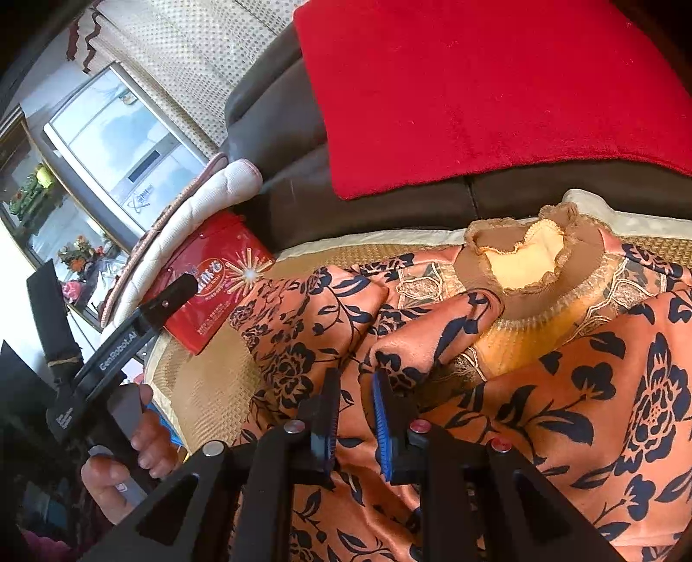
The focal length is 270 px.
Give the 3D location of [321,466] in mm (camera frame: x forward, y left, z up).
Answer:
(70, 9, -49)

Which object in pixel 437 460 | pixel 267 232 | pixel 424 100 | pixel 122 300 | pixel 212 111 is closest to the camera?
pixel 437 460

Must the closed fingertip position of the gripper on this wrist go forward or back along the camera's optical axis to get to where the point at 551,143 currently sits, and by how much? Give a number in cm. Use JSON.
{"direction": "forward", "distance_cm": 7.0}

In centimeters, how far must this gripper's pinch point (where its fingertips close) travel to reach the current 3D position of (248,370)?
22.1

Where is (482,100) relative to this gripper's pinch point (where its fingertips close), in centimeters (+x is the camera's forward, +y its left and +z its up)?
(9.8, -16.0, 28.5)

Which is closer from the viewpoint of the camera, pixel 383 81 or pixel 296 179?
pixel 383 81

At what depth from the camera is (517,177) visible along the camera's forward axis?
0.846 ft

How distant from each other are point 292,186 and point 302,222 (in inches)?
3.07

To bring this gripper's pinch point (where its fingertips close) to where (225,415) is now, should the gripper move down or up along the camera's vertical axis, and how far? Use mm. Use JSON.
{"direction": "down", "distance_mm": 94}

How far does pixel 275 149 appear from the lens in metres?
0.52

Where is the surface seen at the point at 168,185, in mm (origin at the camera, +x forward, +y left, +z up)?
(924, 827, 534)

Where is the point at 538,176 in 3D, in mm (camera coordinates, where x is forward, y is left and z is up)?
(236, -226, 153)

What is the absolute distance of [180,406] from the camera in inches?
14.12

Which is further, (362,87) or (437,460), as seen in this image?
(362,87)

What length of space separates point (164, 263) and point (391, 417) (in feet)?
1.64

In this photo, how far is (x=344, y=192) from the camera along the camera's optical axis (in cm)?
41.8

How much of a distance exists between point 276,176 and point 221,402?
45.9 centimetres

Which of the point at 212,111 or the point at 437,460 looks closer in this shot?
the point at 437,460

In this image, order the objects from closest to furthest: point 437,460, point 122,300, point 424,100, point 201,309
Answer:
1. point 437,460
2. point 424,100
3. point 122,300
4. point 201,309

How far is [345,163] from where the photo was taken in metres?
0.39

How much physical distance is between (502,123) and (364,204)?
0.836 ft

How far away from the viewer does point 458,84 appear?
0.23 metres

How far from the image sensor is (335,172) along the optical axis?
0.41 meters

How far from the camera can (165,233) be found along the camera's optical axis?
0.39 m

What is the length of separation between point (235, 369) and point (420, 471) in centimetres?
31.4

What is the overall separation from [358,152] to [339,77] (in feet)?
0.49

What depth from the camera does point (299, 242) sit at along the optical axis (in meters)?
0.56
